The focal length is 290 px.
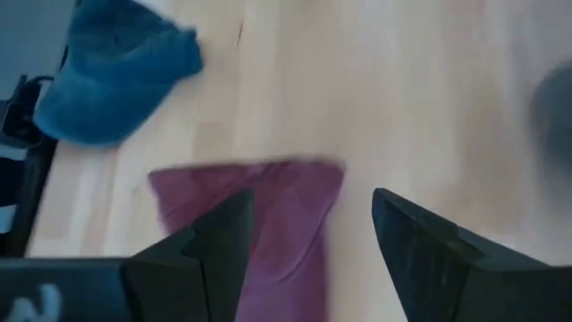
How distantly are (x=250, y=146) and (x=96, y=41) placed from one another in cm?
23.8

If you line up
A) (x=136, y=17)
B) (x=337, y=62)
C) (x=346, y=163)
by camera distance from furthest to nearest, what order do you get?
1. (x=136, y=17)
2. (x=337, y=62)
3. (x=346, y=163)

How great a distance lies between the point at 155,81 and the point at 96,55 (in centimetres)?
6.9

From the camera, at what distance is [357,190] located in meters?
0.30

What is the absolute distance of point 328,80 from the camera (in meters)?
0.34

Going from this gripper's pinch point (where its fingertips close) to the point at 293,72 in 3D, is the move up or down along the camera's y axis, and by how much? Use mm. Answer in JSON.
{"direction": "up", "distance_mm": 124}

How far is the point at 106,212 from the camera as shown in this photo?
1.089ft

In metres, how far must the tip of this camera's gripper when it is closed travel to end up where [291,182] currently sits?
0.16

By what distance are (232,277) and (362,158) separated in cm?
24.5

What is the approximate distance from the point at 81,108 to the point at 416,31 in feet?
1.30

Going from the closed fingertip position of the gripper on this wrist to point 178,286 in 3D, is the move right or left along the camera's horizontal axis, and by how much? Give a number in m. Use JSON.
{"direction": "left", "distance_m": 0.029}

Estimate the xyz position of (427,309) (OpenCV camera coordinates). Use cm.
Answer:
(3.5, 3.7, 7.2)

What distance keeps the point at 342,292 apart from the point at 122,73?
0.33 m

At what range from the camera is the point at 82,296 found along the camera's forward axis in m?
0.04

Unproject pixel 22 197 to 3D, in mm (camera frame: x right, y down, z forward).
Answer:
(-317, 44, 347)

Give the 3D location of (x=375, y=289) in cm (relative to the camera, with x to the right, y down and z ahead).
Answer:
(8.3, 11.9, 26.8)

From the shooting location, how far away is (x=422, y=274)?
0.242 feet

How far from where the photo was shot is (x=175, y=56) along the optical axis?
0.34 metres

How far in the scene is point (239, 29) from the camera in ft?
1.24

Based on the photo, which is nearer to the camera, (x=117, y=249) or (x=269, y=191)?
(x=269, y=191)

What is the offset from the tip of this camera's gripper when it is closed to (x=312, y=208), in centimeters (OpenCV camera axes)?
(1.2, 2.3, 13.9)

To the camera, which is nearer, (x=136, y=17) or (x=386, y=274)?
(x=386, y=274)

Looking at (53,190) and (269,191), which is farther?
(53,190)

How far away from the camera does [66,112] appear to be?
32.9cm

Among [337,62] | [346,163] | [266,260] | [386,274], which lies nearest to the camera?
[266,260]

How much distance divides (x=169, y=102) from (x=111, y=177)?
113 mm

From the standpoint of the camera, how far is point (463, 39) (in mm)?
324
